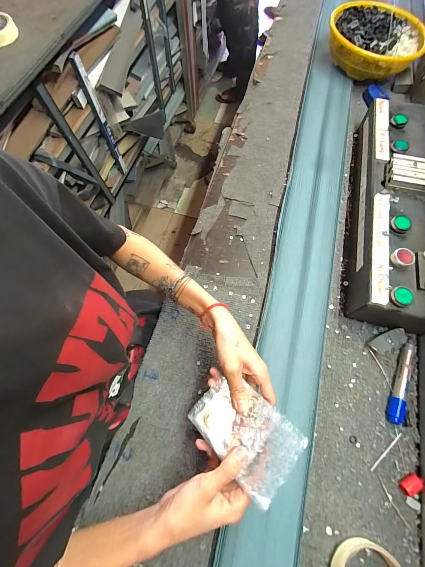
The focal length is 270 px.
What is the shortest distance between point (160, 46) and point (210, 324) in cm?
129.2

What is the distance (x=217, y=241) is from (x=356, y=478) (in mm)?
406

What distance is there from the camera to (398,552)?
365 millimetres

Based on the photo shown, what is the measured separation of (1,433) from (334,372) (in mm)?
405

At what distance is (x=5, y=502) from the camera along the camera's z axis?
0.199m

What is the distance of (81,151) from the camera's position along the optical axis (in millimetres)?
801

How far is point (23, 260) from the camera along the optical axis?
0.202 metres

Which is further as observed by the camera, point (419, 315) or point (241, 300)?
point (241, 300)

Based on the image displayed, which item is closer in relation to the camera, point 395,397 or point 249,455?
point 249,455

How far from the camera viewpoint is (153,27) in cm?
94.0

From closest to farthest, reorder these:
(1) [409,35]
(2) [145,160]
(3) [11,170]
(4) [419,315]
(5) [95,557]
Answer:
(3) [11,170] → (5) [95,557] → (4) [419,315] → (1) [409,35] → (2) [145,160]

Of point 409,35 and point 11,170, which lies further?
point 409,35

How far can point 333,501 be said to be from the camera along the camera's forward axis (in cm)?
38.3

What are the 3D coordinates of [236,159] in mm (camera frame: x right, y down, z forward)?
(56, -285, 563)

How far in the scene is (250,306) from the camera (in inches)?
18.29

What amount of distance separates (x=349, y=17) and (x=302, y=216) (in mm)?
539

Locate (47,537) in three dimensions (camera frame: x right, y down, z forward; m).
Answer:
(-0.138, 0.210, 0.261)

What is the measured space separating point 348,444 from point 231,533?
0.189m

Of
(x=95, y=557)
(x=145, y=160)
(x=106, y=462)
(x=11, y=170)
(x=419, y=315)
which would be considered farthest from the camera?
(x=145, y=160)

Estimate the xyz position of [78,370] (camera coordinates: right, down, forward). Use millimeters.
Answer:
(-108, 67, 233)

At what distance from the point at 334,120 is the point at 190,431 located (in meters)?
0.685

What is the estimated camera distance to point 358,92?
59.4 cm

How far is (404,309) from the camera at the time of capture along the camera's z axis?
0.370 metres
